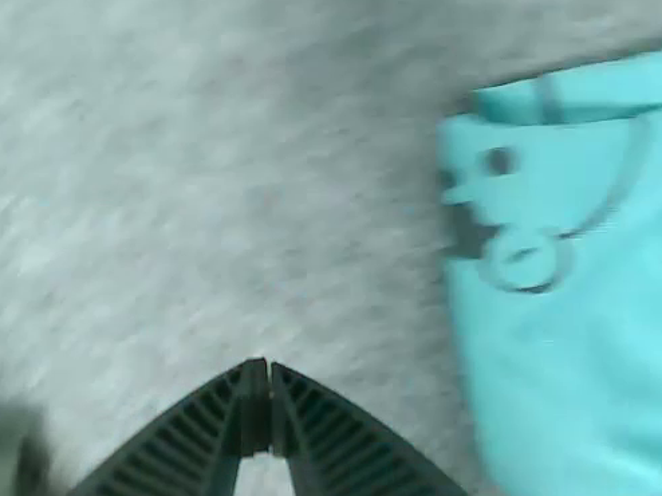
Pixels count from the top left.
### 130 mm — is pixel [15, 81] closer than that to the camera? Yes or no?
no

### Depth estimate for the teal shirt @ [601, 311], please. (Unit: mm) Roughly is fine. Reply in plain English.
I'd say 215 mm.

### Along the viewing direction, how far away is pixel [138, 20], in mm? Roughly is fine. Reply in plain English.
It's 194 mm away.

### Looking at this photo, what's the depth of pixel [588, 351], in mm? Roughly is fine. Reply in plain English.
Estimated at 215 mm.

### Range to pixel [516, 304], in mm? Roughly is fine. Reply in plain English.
I'd say 214 mm.

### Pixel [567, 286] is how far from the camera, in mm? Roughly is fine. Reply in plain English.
Roughly 214 mm.

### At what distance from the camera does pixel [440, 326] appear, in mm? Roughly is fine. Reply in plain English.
Close to 231 mm.

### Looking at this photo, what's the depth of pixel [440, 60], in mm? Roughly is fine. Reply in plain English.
I'd say 202 mm.

